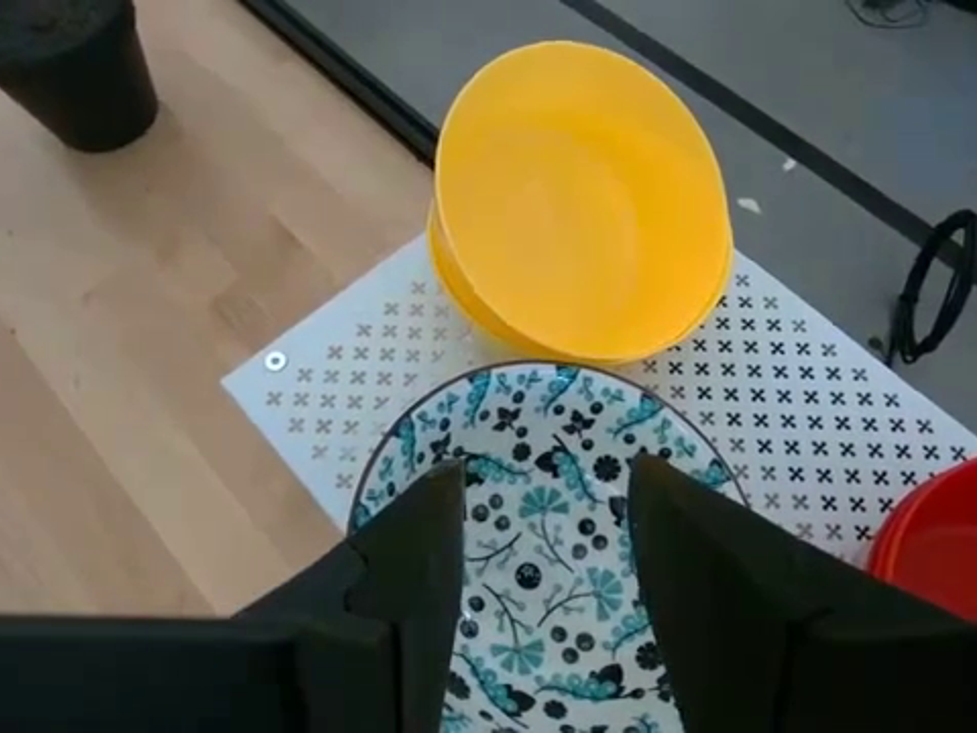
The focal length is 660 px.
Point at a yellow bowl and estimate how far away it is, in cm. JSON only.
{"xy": [581, 194], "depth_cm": 29.0}
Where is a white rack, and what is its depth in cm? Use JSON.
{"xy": [800, 410], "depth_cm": 27.5}
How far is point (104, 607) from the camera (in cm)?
36.9
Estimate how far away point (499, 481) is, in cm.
23.5
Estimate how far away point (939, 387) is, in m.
1.344
